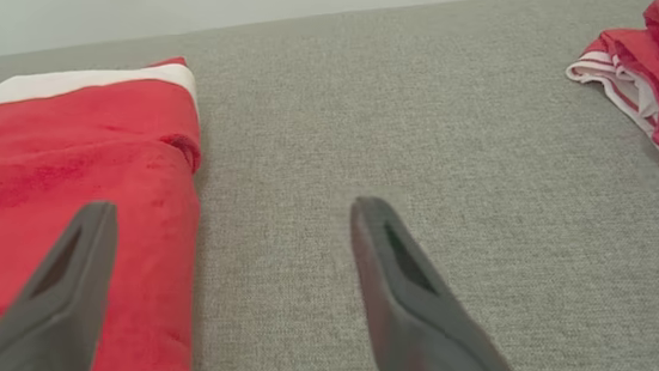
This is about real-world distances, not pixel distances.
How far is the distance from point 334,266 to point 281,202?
46 millimetres

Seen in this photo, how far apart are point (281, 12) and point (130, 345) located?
52.4cm

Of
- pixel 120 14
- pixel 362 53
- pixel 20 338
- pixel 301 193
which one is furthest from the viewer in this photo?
pixel 120 14

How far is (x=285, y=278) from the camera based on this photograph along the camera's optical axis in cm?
22.8

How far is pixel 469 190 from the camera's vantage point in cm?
26.0

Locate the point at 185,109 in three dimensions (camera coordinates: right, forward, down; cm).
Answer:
(-6.5, 26.1, -3.5)

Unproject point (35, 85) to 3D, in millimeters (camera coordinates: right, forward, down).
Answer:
(-146, 276, -50)

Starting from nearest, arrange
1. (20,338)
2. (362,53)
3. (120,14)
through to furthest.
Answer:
(20,338) → (362,53) → (120,14)

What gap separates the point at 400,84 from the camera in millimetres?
339

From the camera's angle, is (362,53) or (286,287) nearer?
(286,287)

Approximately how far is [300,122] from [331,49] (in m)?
0.099

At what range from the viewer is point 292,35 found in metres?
0.431

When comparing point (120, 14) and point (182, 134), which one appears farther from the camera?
point (120, 14)

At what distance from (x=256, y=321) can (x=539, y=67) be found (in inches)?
8.98

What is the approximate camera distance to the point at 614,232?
238mm

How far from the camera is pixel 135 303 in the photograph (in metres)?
0.176

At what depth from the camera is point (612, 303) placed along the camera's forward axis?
21.4 cm

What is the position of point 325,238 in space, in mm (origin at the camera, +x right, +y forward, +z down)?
(-1, 242, 22)

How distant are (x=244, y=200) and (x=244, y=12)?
1.384 ft

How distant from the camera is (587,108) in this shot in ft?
1.009

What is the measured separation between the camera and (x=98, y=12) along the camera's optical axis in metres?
0.625

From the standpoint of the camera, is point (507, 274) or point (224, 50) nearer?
point (507, 274)
